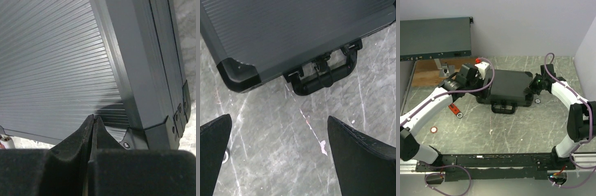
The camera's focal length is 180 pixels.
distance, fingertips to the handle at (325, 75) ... 21.6 centimetres
